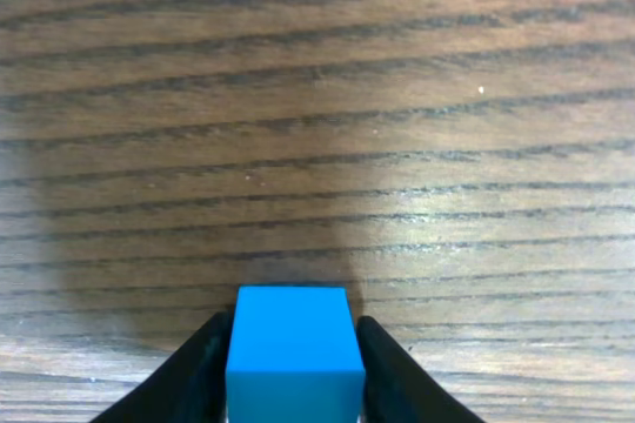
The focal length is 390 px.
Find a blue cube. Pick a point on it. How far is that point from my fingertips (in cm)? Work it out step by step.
Where the fingertips would meet: at (292, 333), depth ≈ 9.9 cm
Blue cube: at (294, 371), depth ≈ 7.0 cm
Forward = object depth − fingertip depth = 7.0 − 9.9 = -2.9 cm
Right of the fingertips ≈ 0.0 cm
Down from the fingertips ≈ -0.2 cm
Straight-line distance = √(forward² + right² + down²) = √((-2.9)² + 0.0² + (-0.2)²) = 2.9 cm
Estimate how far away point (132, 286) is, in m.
0.092
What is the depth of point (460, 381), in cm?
10.7
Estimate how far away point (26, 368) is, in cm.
10.1
